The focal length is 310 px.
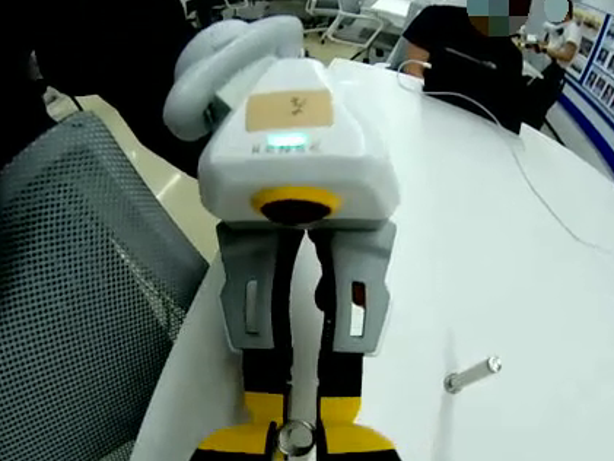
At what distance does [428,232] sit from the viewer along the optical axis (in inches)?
11.93

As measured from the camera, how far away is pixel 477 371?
169 millimetres

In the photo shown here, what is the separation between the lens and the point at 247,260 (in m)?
0.142

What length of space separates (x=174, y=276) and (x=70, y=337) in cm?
10.2

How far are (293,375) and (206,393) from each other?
2.55 inches

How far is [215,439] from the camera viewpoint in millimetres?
75

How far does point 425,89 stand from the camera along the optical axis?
1.835 feet

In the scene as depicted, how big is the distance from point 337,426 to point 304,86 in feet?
0.376

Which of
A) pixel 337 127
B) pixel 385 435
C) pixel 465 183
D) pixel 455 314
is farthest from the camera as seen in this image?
pixel 465 183

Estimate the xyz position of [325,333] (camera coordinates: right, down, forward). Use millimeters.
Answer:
(9, 50, 143)

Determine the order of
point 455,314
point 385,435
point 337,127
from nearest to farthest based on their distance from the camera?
1. point 337,127
2. point 385,435
3. point 455,314

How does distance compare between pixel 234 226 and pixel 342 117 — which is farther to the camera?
pixel 234 226

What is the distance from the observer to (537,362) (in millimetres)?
217

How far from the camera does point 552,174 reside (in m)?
0.455

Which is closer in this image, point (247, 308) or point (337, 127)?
point (337, 127)

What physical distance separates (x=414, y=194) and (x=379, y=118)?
0.173 meters

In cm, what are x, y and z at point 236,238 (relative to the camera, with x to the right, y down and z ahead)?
(-3.3, 0.3, 14.2)

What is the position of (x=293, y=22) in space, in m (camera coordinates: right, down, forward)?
(-0.004, -0.077, 0.095)

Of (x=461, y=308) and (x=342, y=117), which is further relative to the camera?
(x=461, y=308)

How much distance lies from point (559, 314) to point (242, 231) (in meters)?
0.350

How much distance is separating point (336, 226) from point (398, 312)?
0.140 m

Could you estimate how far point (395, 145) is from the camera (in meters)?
0.405

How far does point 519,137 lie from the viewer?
524 mm
